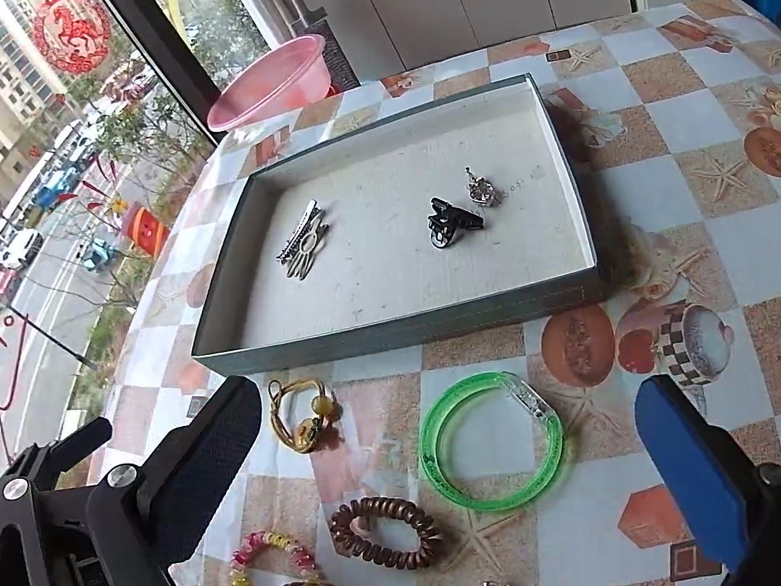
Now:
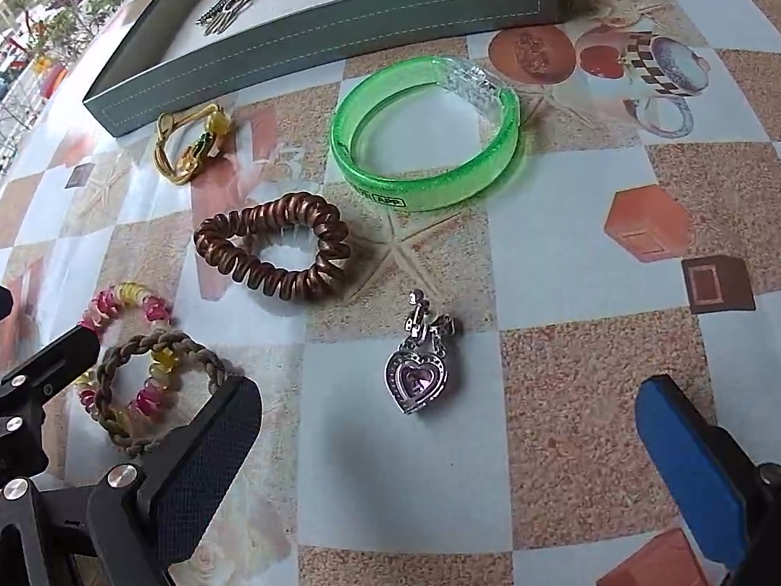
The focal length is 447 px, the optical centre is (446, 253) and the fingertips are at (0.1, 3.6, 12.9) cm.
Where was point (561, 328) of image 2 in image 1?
out of view
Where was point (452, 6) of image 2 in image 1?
[508, 309]
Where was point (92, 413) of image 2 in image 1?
out of view
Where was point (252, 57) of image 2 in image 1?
[342, 345]
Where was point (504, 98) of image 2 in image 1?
[551, 427]
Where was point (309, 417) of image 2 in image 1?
out of view
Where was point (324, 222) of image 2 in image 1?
[425, 531]
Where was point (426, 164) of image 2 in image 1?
[494, 471]
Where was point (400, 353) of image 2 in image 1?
out of view
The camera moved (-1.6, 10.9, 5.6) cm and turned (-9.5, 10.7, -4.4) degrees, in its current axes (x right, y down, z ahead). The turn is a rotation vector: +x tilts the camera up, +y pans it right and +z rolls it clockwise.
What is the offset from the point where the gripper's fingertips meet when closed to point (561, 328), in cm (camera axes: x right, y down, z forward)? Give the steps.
In image 1: out of view, so can't triangulate
Estimated depth ≈ 13.0 cm
Right of the camera ≈ 3.5 cm
Down from the camera ≈ 2.3 cm
From the fingertips = (right, down, depth) − fingertips = (3.5, 2.3, 13.0) − (0.1, 3.6, 12.9) = (3.4, -1.3, 0.1) cm
Between the fingers? maybe
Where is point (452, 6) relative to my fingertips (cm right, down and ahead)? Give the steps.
In image 1: (508, 309)
Lens distortion: too large to triangulate
Estimated depth ≈ 19.1 cm
Right of the camera ≈ 0.3 cm
Down from the camera ≈ -11.8 cm
From the fingertips = (right, down, depth) − fingertips = (0.3, -11.8, 19.1) − (0.1, 3.6, 12.9) = (0.2, -15.4, 6.2) cm
Between the fingers? no
